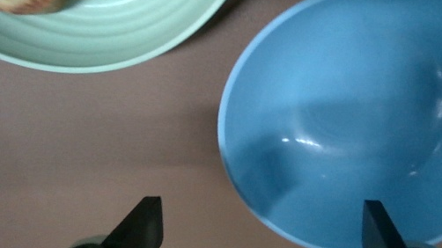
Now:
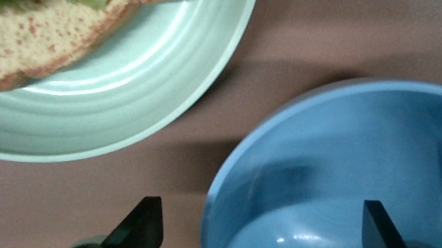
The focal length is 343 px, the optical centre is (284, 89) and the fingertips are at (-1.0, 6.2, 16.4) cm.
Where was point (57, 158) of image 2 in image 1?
[89, 70]
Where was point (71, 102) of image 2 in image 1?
[101, 24]
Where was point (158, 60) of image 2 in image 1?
out of view
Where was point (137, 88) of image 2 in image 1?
[157, 10]
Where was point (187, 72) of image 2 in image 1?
out of view
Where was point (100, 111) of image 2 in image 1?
[125, 32]
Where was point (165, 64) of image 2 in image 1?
out of view
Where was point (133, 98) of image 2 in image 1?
[153, 20]
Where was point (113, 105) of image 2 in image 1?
[135, 26]
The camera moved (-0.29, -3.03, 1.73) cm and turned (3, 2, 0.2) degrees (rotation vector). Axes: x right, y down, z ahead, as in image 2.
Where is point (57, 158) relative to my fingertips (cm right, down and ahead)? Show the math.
Same point in image 1: (89, 70)
Lens distortion: small
With the camera's turn undone = (89, 70) rotated by (-3, -2, -0.2) degrees = (73, 88)
Disparity in y = 88 - 158 = -70 px
Pixels from centre = 88 - 89 = -1 px
Depth = (focal length × move down - pixels from centre × move ahead) / disparity = (343 × (-3.03) - (-1) × 1.73) / (-70) = (-1039.29 - (-1.73)) / (-70) = -1037.56 / (-70) = 14.8 cm
Right of the camera ≈ -9.9 cm
Down from the camera ≈ 3.1 cm
From the fingertips = (right, down, depth) - fingertips = (-9.9, 3.1, 14.8) - (-1.0, 6.2, 16.4) = (-8.9, -3.1, -1.6) cm
If I closed now, would that point be between the fingertips? no
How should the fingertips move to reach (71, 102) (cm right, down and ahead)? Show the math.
Same point in image 1: (101, 24)
Lens distortion: small
With the camera's turn undone = (101, 24) rotated by (-3, -2, -0.2) degrees = (87, 42)
Disparity in y = 42 - 102 = -60 px
Pixels from centre = 42 - 89 = -47 px
Depth = (focal length × move down - pixels from centre × move ahead) / disparity = (343 × (-3.03) - (-47) × 1.73) / (-60) = (-1039.29 - (-81.31)) / (-60) = -957.98 / (-60) = 16.0 cm
Right of the camera ≈ -10.1 cm
Down from the camera ≈ 0.6 cm
From the fingertips = (right, down, depth) - fingertips = (-10.1, 0.6, 16.0) - (-1.0, 6.2, 16.4) = (-9.1, -5.6, -0.4) cm
If I closed now, would that point be between the fingertips? no
